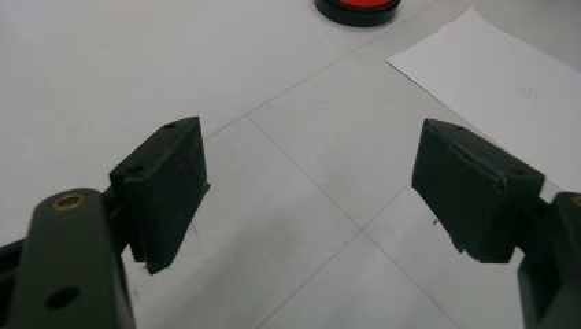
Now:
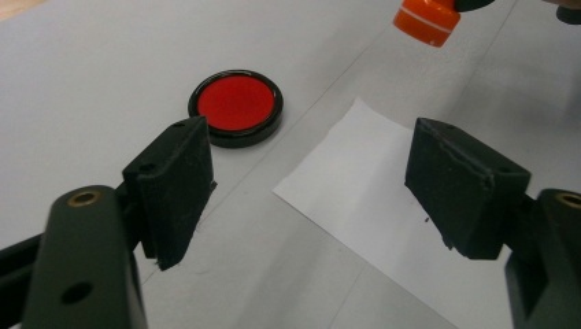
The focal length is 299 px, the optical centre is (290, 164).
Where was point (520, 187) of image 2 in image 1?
on the gripper
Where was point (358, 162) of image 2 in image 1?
[467, 56]
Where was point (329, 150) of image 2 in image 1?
[439, 43]
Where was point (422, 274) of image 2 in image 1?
[526, 145]
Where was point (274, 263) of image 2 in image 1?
[385, 110]
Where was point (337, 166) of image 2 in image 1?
[446, 55]
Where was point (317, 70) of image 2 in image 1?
out of view
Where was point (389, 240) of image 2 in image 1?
[494, 115]
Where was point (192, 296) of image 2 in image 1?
[312, 118]
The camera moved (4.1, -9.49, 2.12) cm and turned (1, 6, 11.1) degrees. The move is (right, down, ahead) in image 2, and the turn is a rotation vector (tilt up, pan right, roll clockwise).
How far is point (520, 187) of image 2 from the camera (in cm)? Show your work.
In image 1: it moves with the camera, so can't triangulate
Estimated depth ≈ 6.3 cm
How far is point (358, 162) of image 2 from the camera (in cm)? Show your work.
In image 1: (467, 56)
Lens distortion: small
Without the rotation = (467, 56) rotated by (-1, -6, -11.1) degrees = (405, 40)
Disparity in y = 40 - 162 = -122 px
Pixels from centre = 40 - 164 = -124 px
Depth = (focal length · move down - pixels from centre · move ahead) / disparity = (299 · (-9.49) - (-124) · 2.12) / (-122) = (-2837.51 - (-262.88)) / (-122) = -2574.63 / (-122) = 21.1 cm
